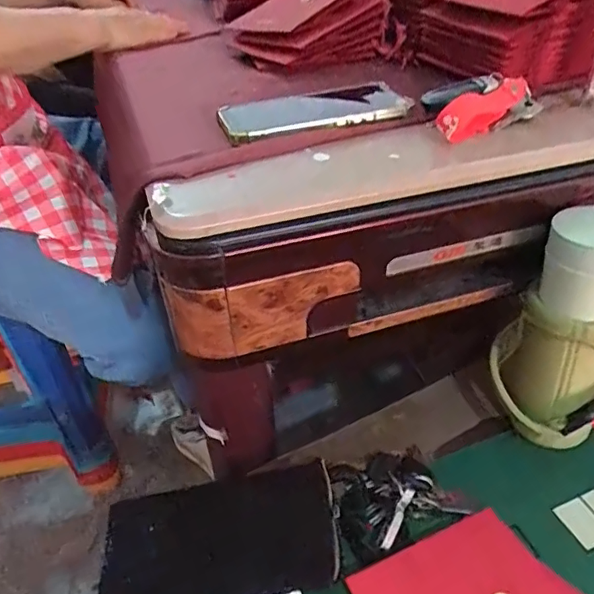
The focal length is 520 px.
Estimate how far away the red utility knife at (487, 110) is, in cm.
43.1
